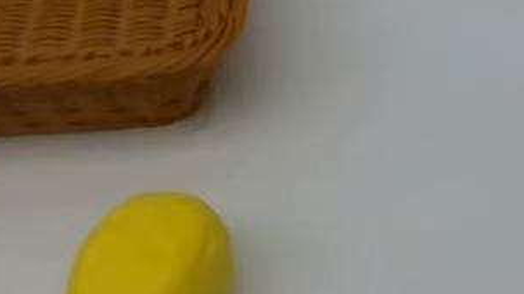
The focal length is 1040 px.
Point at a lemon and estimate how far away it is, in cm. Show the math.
Position in the image: (149, 287)
Opposite edges: (68, 287), (230, 287)
Apparent span = 230 - 68 = 162 px
True span ≈ 6.5 cm
Depth = focal length × true span / apparent span = 1040 × 6.5 / 162 = 41.7 cm
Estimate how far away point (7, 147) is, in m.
0.534
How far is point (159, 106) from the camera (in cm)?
52.4
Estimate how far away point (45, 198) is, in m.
0.508
